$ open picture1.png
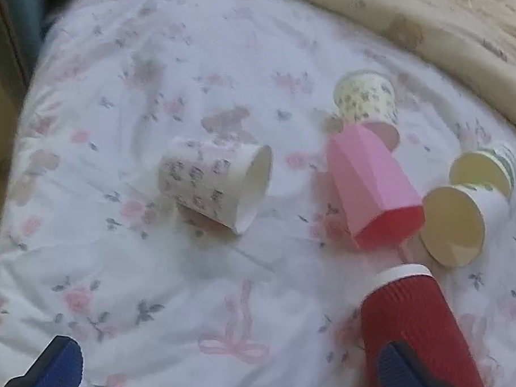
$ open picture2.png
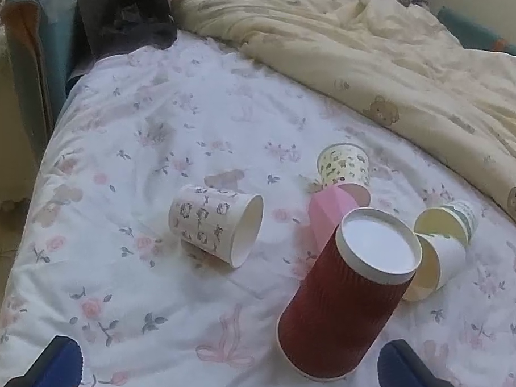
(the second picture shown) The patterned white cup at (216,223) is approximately 59 millimetres in width.
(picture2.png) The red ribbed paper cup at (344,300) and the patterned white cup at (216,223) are 134 millimetres apart.
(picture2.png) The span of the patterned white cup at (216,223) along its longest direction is 92 millimetres.
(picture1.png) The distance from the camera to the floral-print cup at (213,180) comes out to 241 millimetres.
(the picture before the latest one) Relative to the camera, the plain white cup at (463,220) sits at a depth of 238 millimetres.
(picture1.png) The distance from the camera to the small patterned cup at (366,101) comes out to 300 millimetres.
